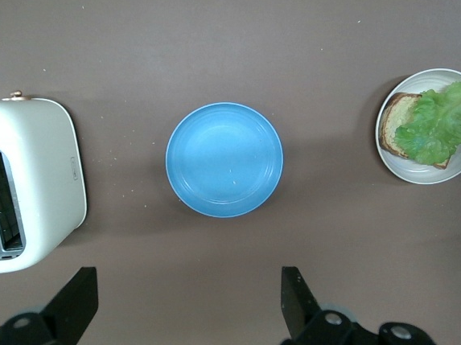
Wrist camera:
Moving the toaster which way, left or right, would make it less off-centre in the picture? Right
Starting at the middle of the photo, does the path to the toaster head away from or towards the right border? Away from
